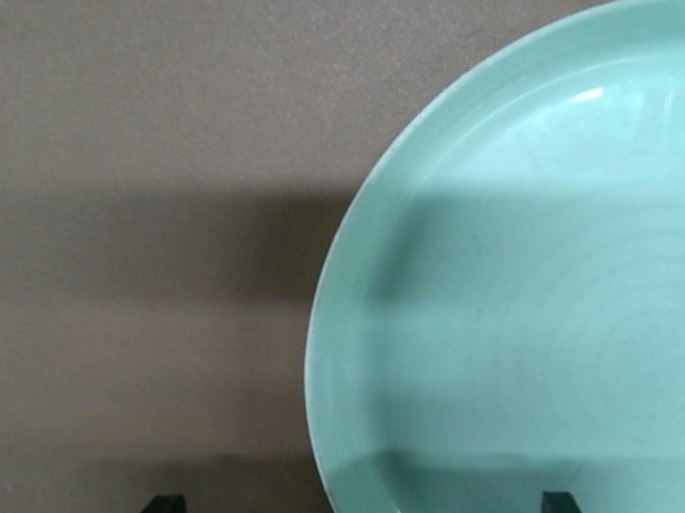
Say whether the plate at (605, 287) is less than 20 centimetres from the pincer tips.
Yes.

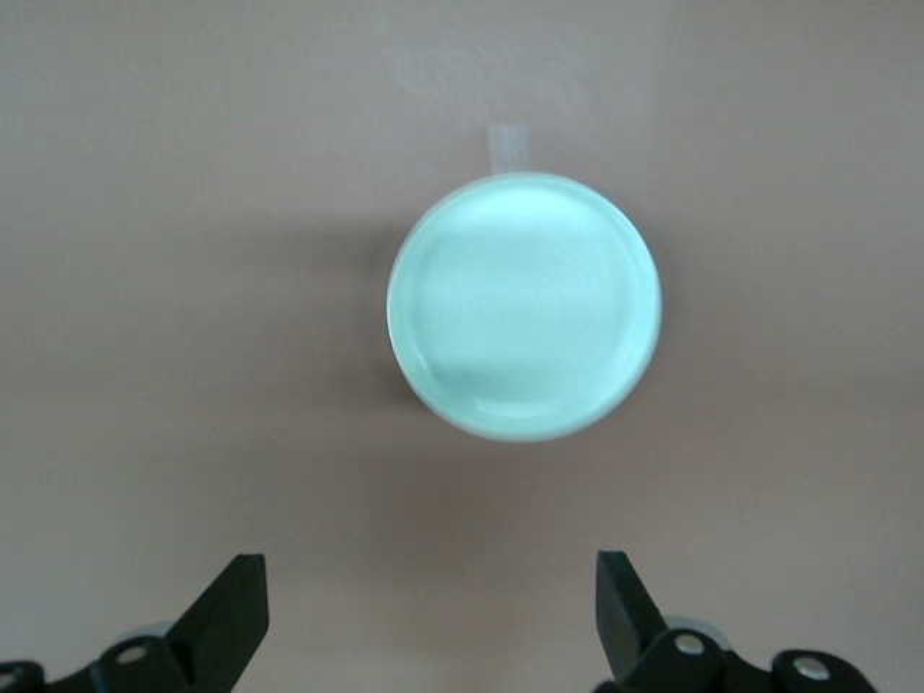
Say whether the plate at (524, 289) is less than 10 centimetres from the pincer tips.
No.

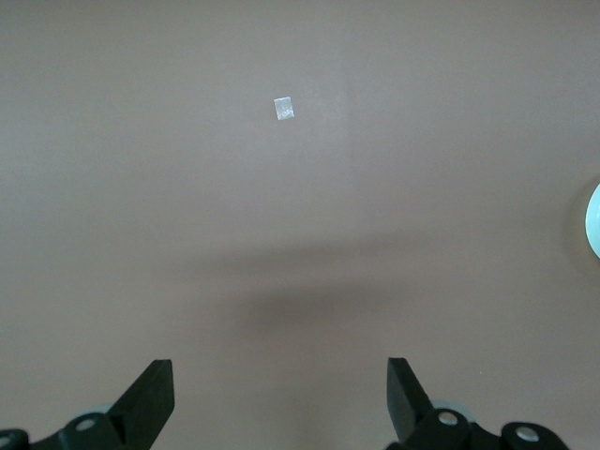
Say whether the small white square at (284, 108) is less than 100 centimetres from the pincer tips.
Yes.

